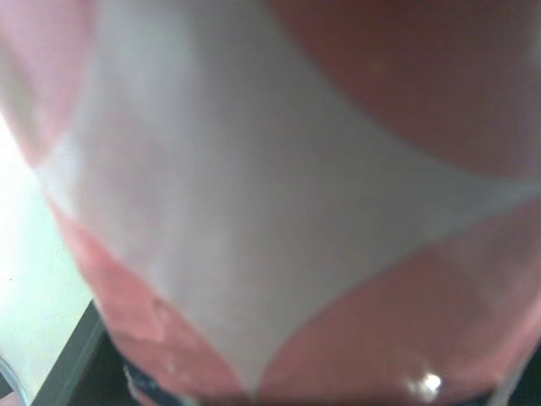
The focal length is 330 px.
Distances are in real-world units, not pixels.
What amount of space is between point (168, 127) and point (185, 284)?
0.049 m

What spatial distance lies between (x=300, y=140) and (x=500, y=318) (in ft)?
0.286

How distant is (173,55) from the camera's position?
0.316 ft

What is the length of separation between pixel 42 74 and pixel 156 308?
8.6 centimetres

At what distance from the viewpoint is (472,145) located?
108 millimetres

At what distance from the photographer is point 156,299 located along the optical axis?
10.3cm

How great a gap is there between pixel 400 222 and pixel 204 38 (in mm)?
82

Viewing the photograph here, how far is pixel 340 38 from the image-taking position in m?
0.095

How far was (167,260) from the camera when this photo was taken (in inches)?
4.15

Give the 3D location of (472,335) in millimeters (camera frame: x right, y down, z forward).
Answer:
(64, 42, 104)

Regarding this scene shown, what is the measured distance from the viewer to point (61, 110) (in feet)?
0.364

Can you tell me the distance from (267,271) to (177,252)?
0.029m

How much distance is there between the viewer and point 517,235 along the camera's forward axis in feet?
0.369

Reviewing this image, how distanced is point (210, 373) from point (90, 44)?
0.342 feet

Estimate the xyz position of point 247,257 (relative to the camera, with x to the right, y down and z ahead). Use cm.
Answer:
(-0.7, 1.7, 10.1)

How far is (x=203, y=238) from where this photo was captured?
103 millimetres

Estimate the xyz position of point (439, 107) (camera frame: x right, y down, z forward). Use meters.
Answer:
(0.054, -0.030, 0.105)

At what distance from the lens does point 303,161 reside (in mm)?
101
